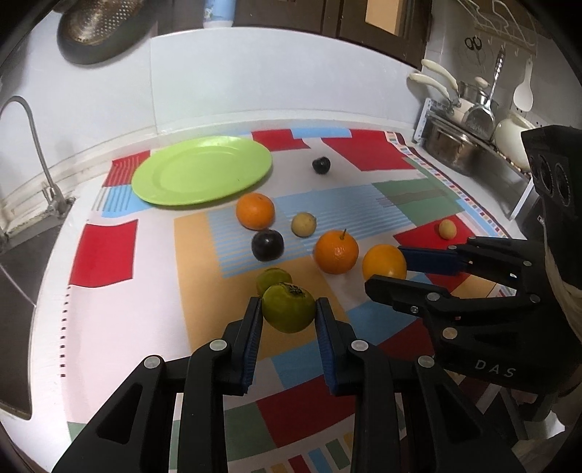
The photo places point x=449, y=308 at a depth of 8.5 centimetres.
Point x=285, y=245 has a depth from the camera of 22.8 centimetres.
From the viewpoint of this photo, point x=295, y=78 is 37.2 centimetres away.
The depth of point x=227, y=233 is 23.4 centimetres.
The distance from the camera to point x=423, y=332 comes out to 17.0 centimetres.
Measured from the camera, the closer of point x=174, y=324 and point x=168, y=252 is point x=174, y=324.
